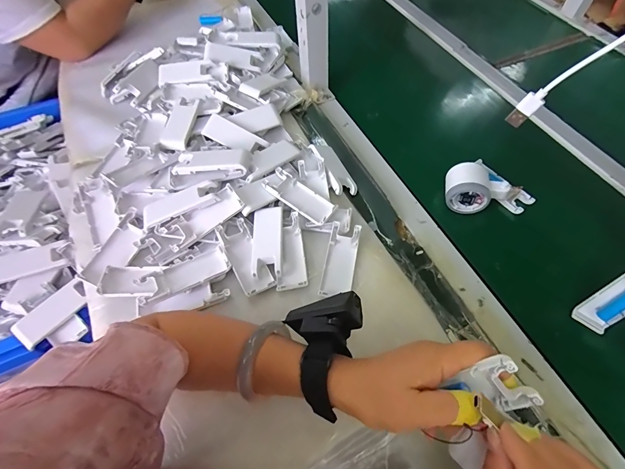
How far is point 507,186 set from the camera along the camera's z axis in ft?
1.408

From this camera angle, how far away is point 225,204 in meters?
0.432

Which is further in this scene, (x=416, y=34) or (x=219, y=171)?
(x=416, y=34)

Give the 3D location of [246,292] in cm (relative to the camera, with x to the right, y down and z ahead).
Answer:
(-7.7, 6.9, 38.9)

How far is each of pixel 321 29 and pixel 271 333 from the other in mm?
475

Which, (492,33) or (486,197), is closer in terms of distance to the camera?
(486,197)

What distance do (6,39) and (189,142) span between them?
505 millimetres

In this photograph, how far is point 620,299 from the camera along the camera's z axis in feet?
1.122

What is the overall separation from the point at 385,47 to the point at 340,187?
904mm

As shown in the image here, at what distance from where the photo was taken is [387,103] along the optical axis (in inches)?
47.63

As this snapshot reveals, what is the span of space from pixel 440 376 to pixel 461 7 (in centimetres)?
154.6

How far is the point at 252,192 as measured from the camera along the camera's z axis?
44.7 cm

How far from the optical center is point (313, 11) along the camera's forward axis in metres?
0.484

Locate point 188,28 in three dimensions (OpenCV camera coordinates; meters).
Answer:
(-0.300, -0.503, 0.790)

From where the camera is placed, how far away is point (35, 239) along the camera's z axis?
0.468 m

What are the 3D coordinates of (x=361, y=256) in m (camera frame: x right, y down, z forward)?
(0.065, 0.028, 0.413)

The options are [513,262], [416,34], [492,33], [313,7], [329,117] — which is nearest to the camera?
[513,262]

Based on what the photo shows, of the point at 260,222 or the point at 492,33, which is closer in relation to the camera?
the point at 260,222

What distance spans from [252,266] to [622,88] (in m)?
0.815

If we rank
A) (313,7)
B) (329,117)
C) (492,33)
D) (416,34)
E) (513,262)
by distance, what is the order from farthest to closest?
(492,33)
(416,34)
(329,117)
(313,7)
(513,262)

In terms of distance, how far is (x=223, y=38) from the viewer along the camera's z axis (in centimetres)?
61.3

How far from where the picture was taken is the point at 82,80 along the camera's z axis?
2.096 feet

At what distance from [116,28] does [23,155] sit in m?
0.340
